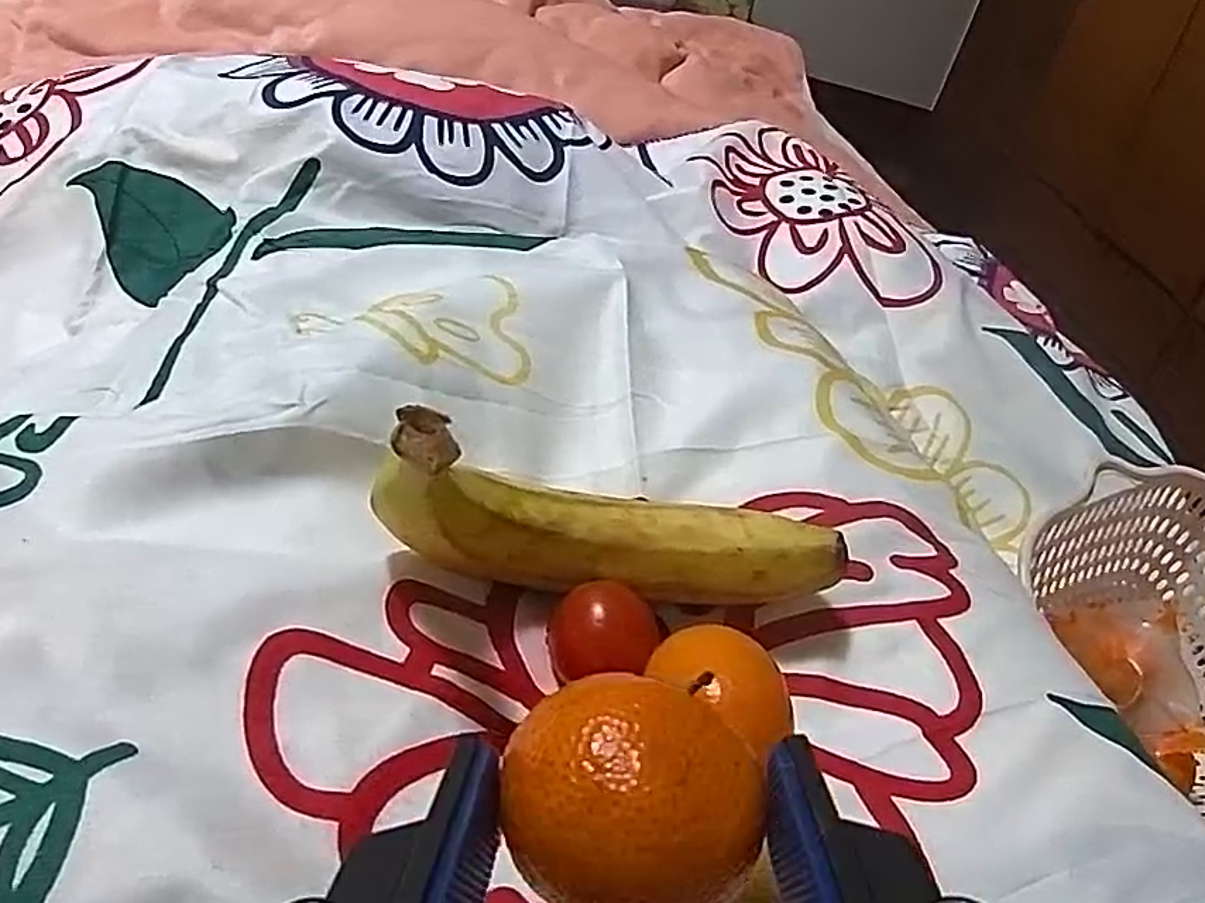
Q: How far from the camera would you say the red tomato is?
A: 8.3 inches
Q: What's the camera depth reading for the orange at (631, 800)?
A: 4.1 inches
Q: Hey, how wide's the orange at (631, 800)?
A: 1.4 inches
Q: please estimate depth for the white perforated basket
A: 15.1 inches
